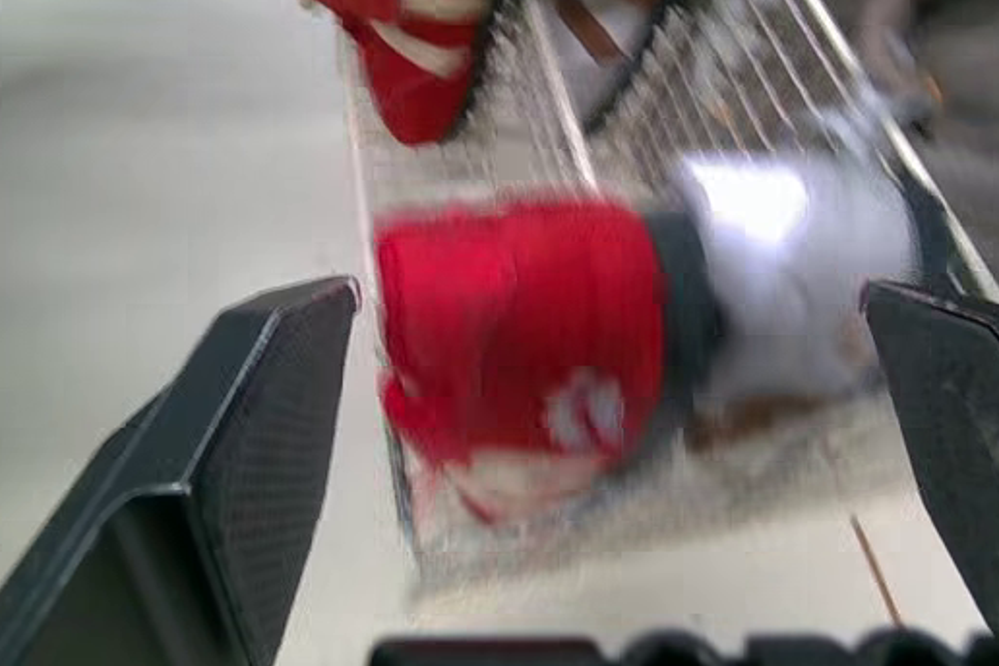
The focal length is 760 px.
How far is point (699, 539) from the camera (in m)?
0.281
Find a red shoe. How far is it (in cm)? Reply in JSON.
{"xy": [523, 310], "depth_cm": 15.2}
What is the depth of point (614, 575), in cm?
26.9
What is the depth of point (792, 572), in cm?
27.8
